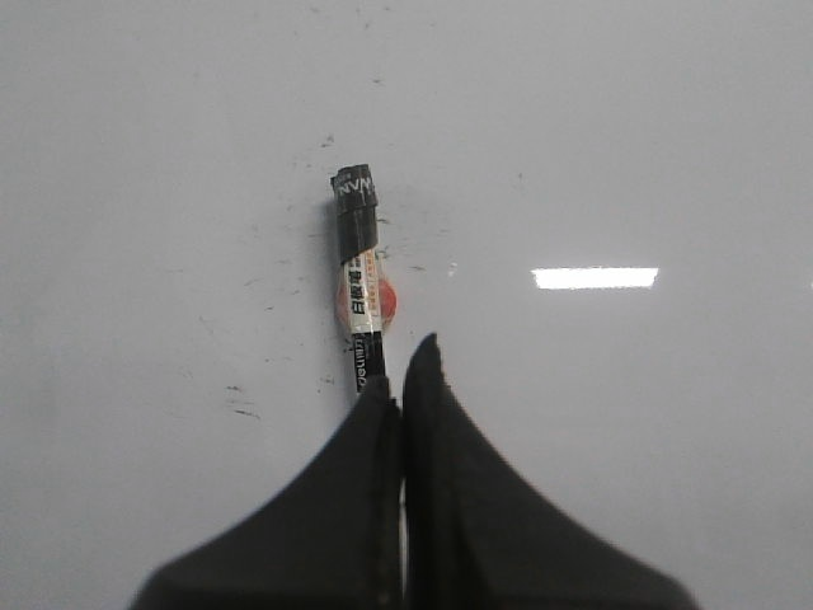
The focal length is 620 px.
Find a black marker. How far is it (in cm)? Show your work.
Position in the image: (353, 189)
Opposite edges: (342, 279), (378, 276)
Size in pixels = sqrt((378 - 342)^2 + (279 - 276)^2) = 36 px
Physical size: about 1.7 cm
Depth = focal length * physical size / size in pixels = 620 * 1.7 / 36 = 29.3 cm
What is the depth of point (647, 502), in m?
0.322
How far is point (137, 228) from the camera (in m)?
0.329
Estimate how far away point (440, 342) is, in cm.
32.8
